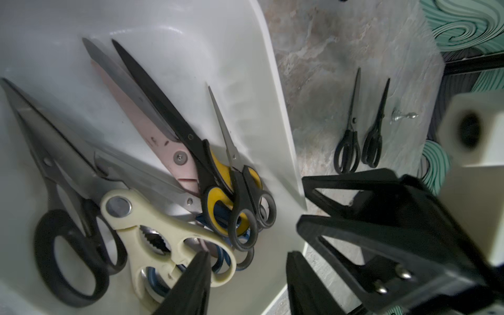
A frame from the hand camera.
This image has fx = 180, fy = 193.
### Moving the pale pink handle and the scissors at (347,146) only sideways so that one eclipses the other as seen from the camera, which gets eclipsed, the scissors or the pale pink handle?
the scissors

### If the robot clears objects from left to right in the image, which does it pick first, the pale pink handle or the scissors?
the pale pink handle

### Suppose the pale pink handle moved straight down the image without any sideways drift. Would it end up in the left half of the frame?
yes

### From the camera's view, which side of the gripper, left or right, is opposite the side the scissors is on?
left

